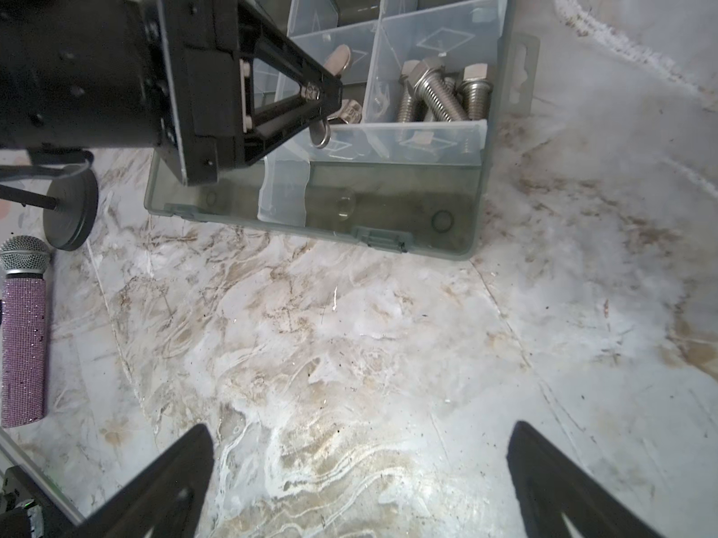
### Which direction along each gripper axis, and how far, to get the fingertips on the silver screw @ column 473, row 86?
2.8 inches to the right, 3.9 inches up and 6.3 inches forward

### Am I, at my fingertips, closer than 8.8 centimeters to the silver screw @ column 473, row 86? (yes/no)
no

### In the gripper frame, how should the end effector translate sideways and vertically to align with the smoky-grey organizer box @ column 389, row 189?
0.8 inches to the right and 1.3 inches up

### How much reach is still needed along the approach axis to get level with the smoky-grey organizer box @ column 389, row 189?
around 6.8 inches

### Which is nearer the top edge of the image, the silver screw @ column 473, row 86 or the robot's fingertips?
the silver screw @ column 473, row 86

